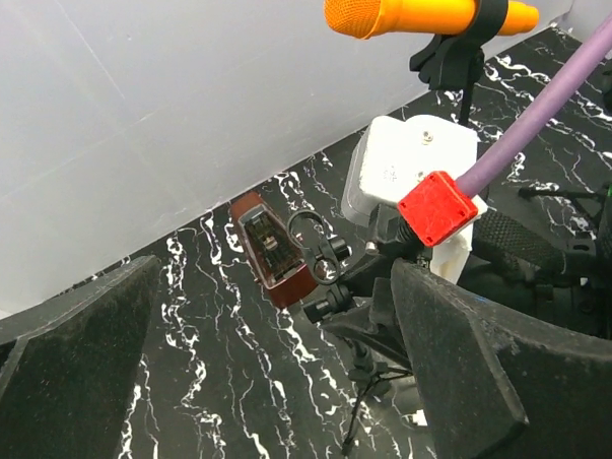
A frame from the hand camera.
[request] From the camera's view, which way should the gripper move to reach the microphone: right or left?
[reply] right
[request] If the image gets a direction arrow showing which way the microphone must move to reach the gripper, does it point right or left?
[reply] left
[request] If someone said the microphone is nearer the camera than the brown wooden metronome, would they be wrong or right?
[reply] right
